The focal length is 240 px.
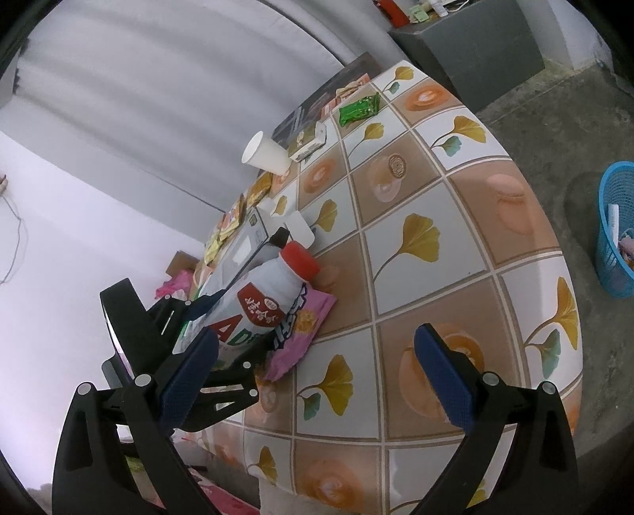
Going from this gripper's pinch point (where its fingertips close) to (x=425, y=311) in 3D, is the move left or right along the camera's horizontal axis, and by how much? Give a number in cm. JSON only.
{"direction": "right", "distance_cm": 7.9}

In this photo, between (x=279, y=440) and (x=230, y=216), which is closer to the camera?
(x=279, y=440)

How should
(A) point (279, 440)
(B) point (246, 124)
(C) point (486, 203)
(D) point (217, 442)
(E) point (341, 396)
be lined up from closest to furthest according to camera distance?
(C) point (486, 203)
(E) point (341, 396)
(A) point (279, 440)
(D) point (217, 442)
(B) point (246, 124)

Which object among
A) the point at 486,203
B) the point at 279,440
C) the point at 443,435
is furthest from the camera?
the point at 279,440

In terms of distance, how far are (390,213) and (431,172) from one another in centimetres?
5.9

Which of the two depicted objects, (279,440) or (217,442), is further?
(217,442)

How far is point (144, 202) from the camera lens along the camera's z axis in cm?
109.6

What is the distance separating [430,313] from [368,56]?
854 mm

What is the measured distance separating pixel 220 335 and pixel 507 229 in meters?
0.267

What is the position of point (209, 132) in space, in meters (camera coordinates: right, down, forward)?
(-0.535, -0.657, 1.029)

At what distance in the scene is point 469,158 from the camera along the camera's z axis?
0.175 m

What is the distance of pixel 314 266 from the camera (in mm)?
233

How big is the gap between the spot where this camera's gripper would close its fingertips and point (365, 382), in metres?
0.082

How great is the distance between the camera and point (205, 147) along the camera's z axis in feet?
3.609

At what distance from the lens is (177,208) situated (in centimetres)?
125.4

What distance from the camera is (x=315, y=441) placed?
0.577ft

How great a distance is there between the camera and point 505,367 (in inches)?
4.06

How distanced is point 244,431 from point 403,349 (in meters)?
0.235

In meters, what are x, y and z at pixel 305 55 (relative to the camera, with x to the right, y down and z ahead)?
(-0.038, -0.814, 0.709)

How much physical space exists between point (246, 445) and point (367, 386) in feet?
0.643

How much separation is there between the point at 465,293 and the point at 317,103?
801 mm

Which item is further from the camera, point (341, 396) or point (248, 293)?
point (248, 293)

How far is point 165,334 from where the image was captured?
20.3cm

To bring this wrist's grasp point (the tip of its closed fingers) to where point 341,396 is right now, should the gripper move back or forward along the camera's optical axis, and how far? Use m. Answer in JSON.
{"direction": "forward", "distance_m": 0.052}

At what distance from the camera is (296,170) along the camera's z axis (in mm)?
433

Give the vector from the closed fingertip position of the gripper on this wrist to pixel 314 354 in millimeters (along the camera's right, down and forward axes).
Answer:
(-1, 53, 95)

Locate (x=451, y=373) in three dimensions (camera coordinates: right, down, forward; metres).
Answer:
(0.049, 0.040, 0.071)
